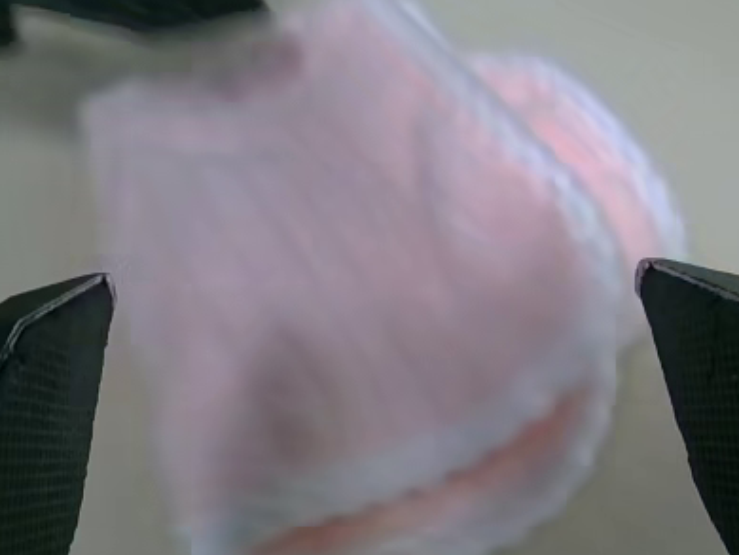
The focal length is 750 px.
What depth would a depth sensor at the camera report for point 271,118? Round it.
around 24 cm
Give me the range from the camera to point 684,271. Round it.
around 10 cm
camera to point 468,472 distance pls
Round it.
around 16 cm
Range to point 23,438? Round it.
around 7 cm
How far from the camera would you say point 395,311 is? Round it.
around 18 cm
Is point 711,468 more distant from the camera than 6.4 cm? Yes or no?
yes
What distance separates point 23,438 from point 271,118? Round it.
around 19 cm
How far apart, point to point, are point 468,472 and point 190,112? Round it.
around 15 cm
